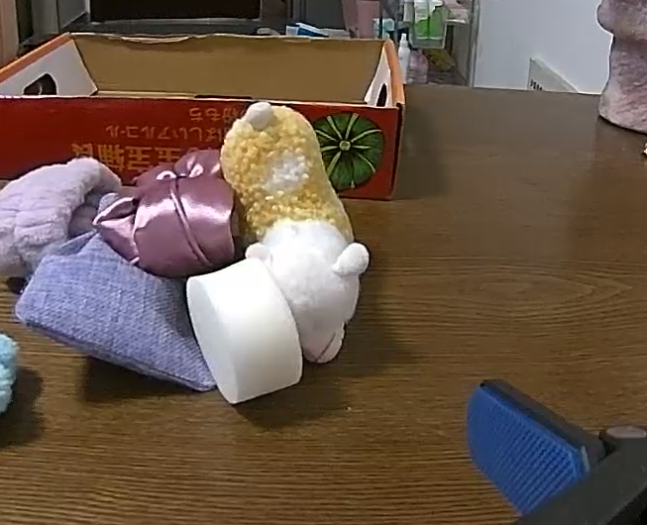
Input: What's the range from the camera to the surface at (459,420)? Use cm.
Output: Estimated at 33.0 cm.
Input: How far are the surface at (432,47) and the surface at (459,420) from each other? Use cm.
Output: Around 199.0 cm, point to point.
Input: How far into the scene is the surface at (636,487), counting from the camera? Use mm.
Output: About 80 mm.
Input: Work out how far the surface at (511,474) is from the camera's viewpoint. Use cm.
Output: It's 11.8 cm away.
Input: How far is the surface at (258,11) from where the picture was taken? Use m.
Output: Its depth is about 4.914 m.
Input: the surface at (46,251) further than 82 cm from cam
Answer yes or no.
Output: No
